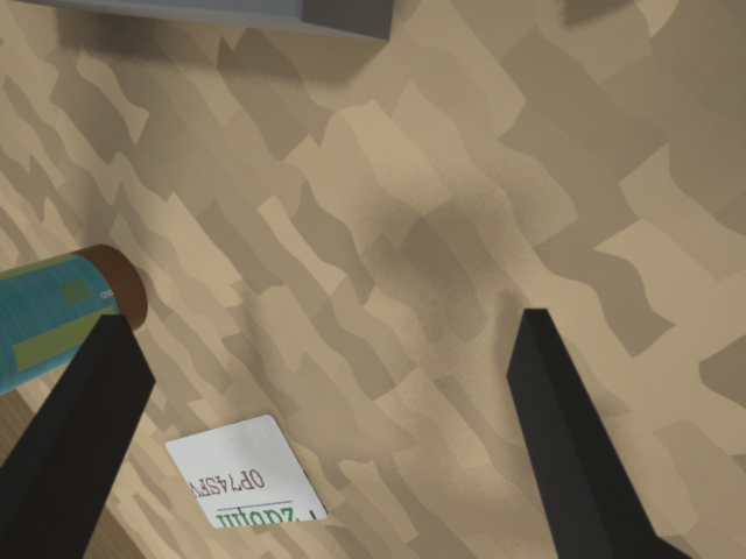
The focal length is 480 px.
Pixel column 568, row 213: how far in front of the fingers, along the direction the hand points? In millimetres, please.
Pixel column 568, row 213 is 32mm ahead.
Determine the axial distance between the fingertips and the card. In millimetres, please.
About 40mm along the axis.
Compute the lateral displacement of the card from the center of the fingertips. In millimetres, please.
Roughly 49mm left.
